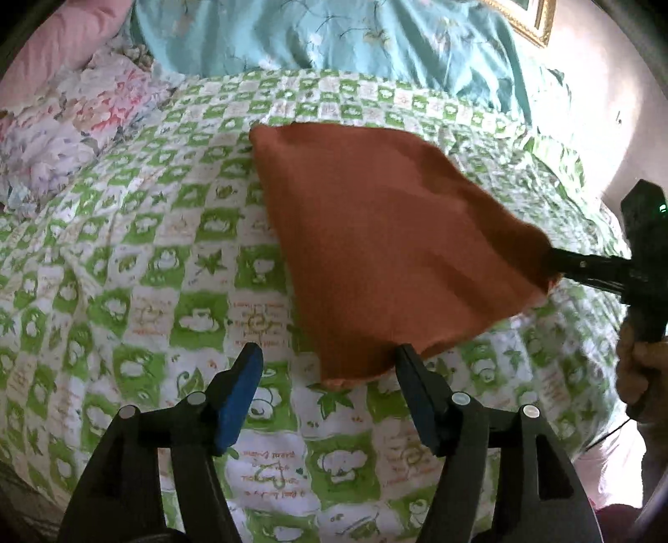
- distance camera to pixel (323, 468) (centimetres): 12.1
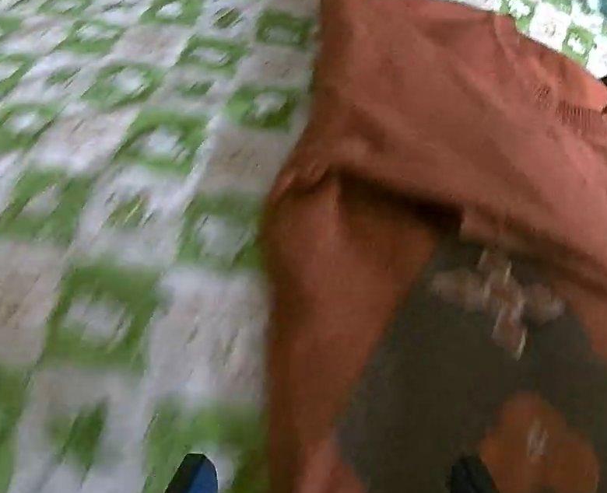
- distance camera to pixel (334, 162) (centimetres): 23.0
